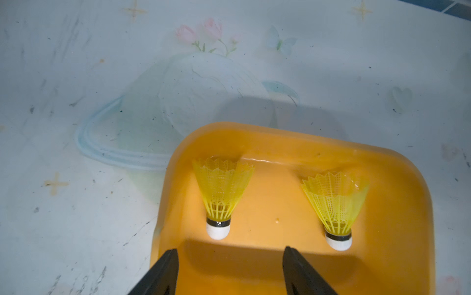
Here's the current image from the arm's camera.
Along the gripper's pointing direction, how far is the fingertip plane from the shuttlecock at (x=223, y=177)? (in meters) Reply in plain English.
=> Depth-wise, along the approach, the shuttlecock at (x=223, y=177) lies in front of the fingers by 0.071m.
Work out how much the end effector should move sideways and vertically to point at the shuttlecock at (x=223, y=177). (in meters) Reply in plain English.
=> Lining the jaws up with the shuttlecock at (x=223, y=177) requires a translation of 0.007m to the left and 0.000m up.
